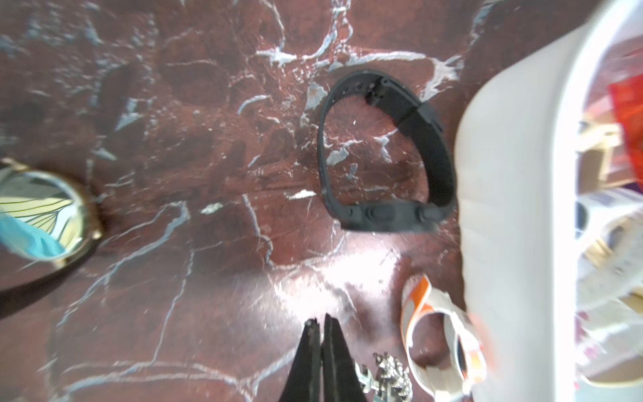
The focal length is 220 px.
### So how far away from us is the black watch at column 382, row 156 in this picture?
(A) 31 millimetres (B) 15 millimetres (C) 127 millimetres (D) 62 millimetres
(C)

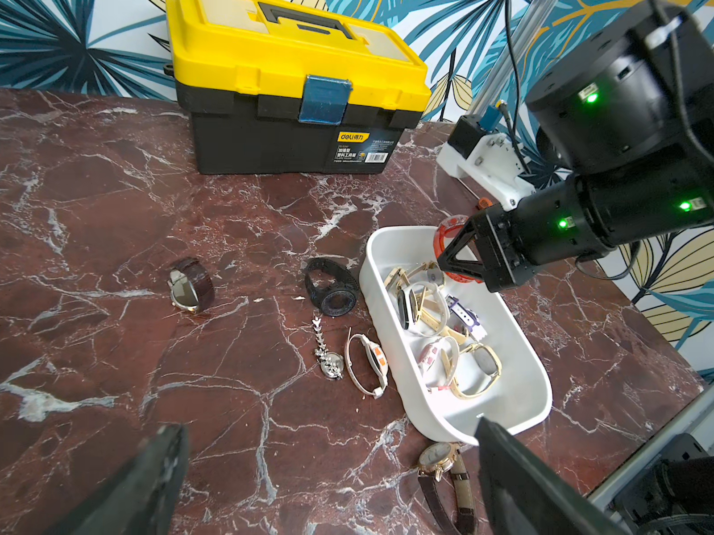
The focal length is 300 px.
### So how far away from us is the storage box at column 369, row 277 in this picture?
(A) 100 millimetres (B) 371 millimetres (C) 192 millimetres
(B)

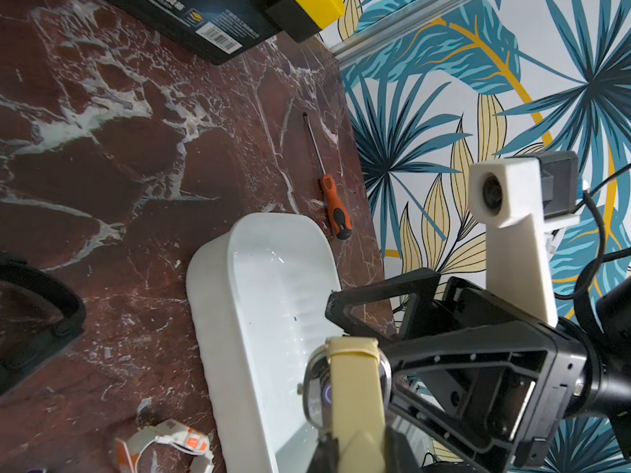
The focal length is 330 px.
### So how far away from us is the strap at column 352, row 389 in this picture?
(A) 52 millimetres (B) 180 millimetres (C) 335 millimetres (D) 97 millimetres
(D)

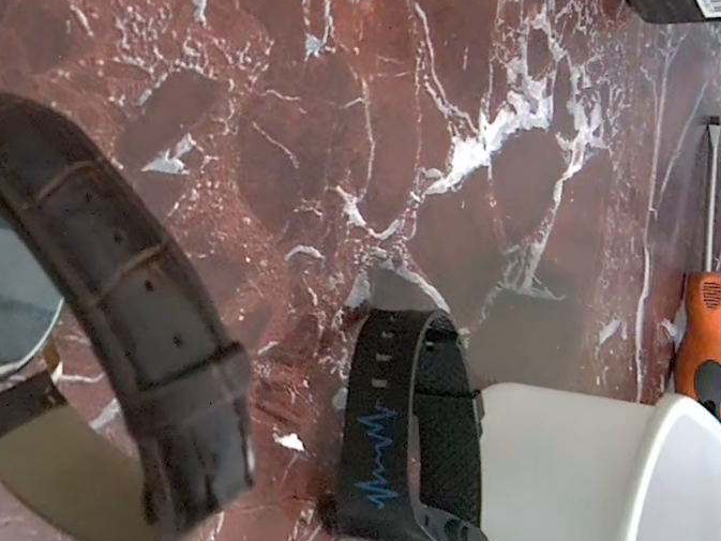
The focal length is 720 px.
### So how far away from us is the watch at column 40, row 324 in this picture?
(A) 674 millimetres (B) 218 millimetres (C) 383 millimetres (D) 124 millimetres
(D)

